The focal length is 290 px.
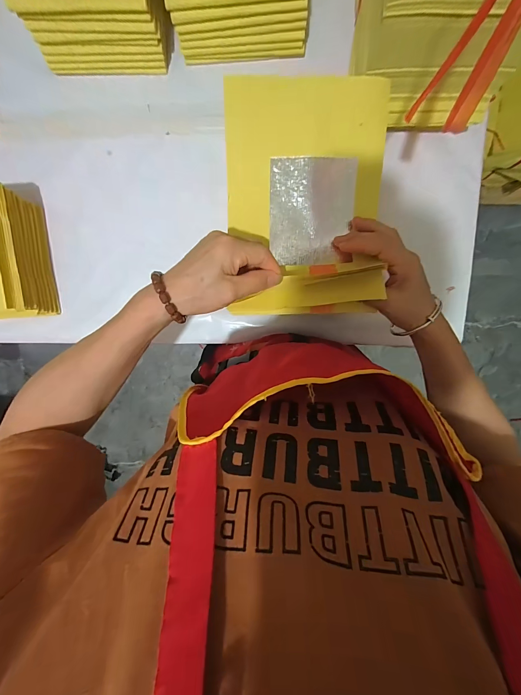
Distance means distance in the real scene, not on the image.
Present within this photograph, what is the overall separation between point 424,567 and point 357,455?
0.062 metres

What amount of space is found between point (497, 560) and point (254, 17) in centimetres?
56.2

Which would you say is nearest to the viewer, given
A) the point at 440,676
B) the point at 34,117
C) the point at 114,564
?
the point at 440,676

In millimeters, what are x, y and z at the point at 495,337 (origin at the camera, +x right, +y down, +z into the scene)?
(1041, -43, 1304)

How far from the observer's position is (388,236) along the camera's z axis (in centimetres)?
30.5

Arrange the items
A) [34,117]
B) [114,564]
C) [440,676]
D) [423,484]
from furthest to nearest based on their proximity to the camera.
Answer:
[34,117], [423,484], [114,564], [440,676]

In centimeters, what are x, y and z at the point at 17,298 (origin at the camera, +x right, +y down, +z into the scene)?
(-32.7, -6.6, 39.5)

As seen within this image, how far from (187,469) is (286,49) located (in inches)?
20.21

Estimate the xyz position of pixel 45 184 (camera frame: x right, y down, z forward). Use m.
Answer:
(-0.326, -0.247, 0.446)

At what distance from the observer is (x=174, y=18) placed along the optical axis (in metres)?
0.350

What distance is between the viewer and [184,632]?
0.413 ft

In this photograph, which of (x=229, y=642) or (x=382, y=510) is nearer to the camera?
(x=229, y=642)

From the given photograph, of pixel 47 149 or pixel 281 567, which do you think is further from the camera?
pixel 47 149

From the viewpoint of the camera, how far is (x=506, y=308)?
1.362 m

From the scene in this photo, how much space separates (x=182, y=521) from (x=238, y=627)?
5.3cm

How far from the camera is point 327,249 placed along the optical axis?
0.315 metres

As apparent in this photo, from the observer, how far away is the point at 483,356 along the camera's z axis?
1358mm

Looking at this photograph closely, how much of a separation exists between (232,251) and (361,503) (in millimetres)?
202

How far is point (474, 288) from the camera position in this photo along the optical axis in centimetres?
136.4

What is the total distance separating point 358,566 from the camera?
147 mm

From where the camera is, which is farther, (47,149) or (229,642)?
(47,149)

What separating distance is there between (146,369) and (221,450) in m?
1.341

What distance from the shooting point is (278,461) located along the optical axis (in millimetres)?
185
